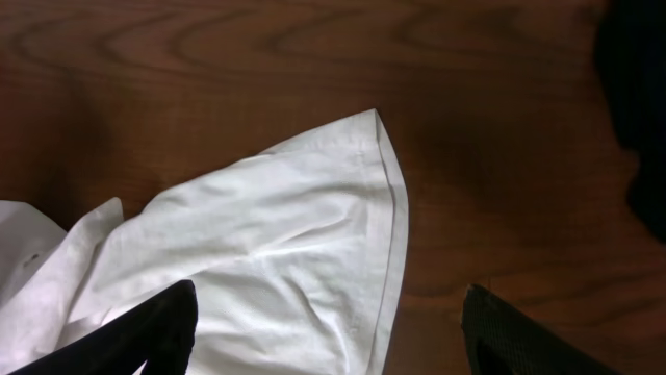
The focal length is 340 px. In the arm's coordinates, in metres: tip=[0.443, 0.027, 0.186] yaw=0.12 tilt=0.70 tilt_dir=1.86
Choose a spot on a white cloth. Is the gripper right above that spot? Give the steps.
White cloth: at (281, 230)
Spot straight below the gripper: (363, 288)
Gap right in the picture ≈ -0.073 m
Gap up in the picture ≈ 0.049 m
Picture right, in the arm's axes = (cos(yaw), sin(yaw)) = (cos(0.12), sin(0.12)) = (0.993, 0.120)
Picture up, in the arm's axes = (-sin(yaw), cos(yaw)) = (-0.120, 0.993)
Move = gap right · picture right + gap up · picture up = -0.073 · (0.993, 0.120) + 0.049 · (-0.120, 0.993) = (-0.078, 0.040) m
New position = tip + move = (0.443, 0.027) + (-0.078, 0.040) = (0.365, 0.067) m
Length of the move = √((-0.078)² + 0.040²) = 0.088 m
Lined up (within 0.02 m)? 0.088 ≥ 0.02, so no
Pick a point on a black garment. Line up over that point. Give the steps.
Black garment: at (630, 51)
Spot straight below the gripper: (363, 288)
Gap right in the picture ≈ 0.222 m
Gap up in the picture ≈ 0.190 m
Picture right, in the arm's axes = (cos(yaw), sin(yaw)) = (cos(0.12), sin(0.12)) = (0.993, 0.120)
Picture up, in the arm's axes = (-sin(yaw), cos(yaw)) = (-0.120, 0.993)
Move = gap right · picture right + gap up · picture up = 0.222 · (0.993, 0.120) + 0.190 · (-0.120, 0.993) = (0.198, 0.215) m
New position = tip + move = (0.443, 0.027) + (0.198, 0.215) = (0.641, 0.242) m
Length of the move = √(0.198² + 0.215²) = 0.292 m
Lined up before moving (within 0.02 m)? 0.292 ≥ 0.02, so no
